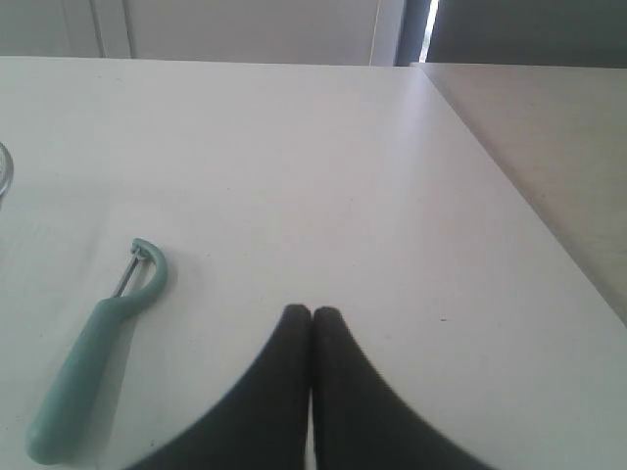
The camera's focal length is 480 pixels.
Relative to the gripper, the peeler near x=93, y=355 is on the left.
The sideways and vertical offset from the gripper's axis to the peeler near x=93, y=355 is 118 millimeters left and 95 millimeters down.
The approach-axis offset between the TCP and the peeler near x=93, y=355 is 123 millimeters.
